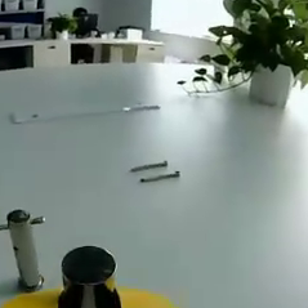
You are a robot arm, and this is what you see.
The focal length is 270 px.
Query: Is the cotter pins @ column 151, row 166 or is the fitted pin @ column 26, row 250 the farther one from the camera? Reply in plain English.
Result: My answer is the cotter pins.
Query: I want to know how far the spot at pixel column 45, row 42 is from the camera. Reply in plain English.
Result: About 2556 mm from the camera.
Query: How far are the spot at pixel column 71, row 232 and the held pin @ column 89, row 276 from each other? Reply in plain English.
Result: Roughly 135 mm.
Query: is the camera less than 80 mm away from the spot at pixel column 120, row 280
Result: no
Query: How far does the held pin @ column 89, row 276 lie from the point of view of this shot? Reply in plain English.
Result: Its depth is about 88 mm.
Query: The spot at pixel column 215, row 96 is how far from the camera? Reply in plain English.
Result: 752 mm, roughly.
